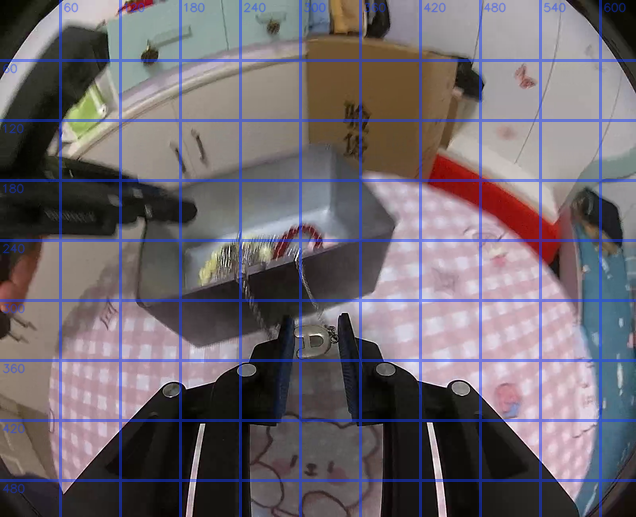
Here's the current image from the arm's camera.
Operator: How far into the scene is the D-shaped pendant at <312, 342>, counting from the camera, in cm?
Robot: 12.8 cm.
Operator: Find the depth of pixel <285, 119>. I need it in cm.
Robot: 77.7 cm.
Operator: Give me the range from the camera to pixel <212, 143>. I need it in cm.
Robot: 62.2 cm.
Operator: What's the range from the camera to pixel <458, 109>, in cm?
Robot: 77.5 cm.
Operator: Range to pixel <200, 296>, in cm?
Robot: 10.7 cm.
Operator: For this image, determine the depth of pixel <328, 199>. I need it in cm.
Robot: 20.5 cm.
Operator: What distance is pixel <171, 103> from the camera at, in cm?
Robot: 44.4 cm.
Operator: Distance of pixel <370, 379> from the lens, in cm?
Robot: 7.2 cm.
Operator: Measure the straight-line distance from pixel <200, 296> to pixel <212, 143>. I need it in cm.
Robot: 68.4 cm.
